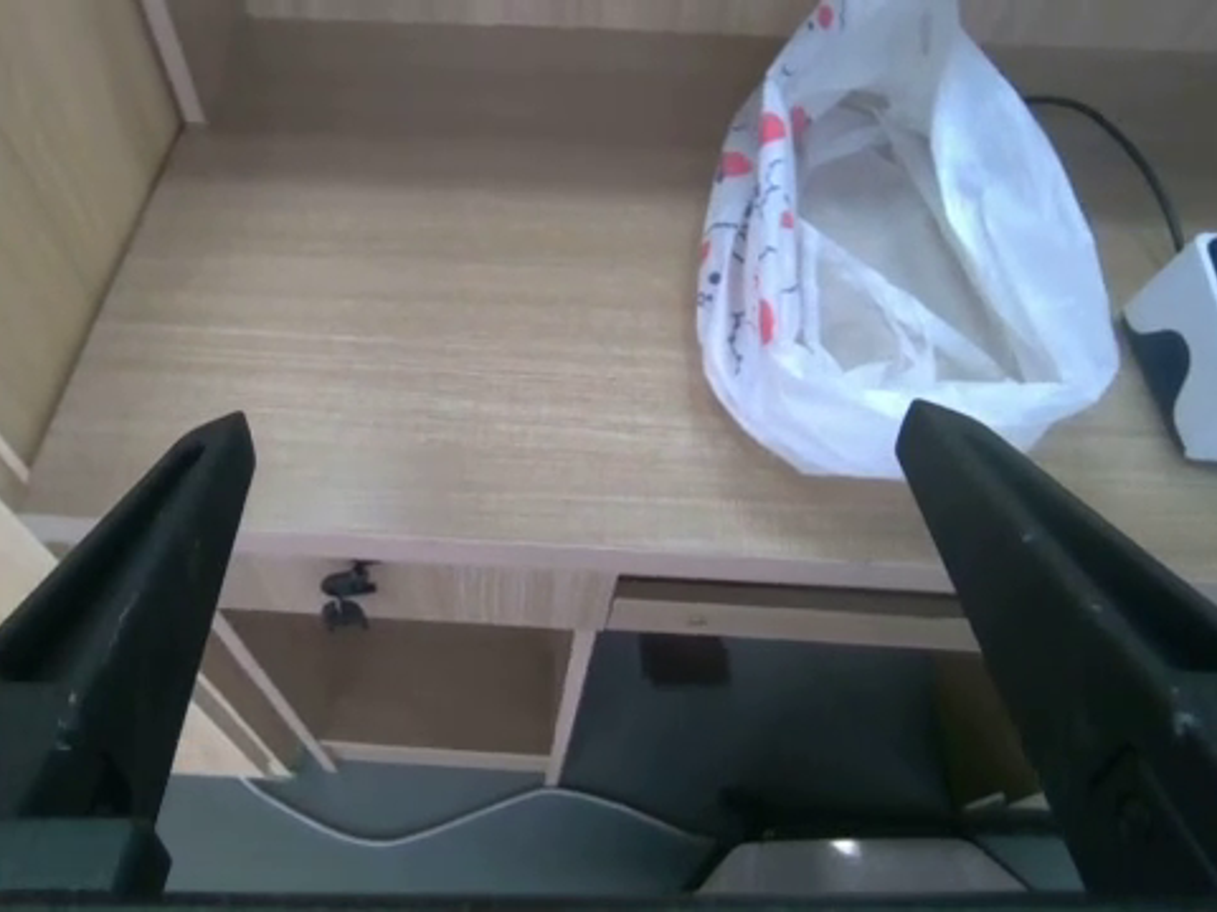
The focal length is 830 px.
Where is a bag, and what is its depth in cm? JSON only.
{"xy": [901, 241], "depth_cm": 52.0}
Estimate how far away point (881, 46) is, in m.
0.53
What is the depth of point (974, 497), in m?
0.11
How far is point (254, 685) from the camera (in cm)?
81.6
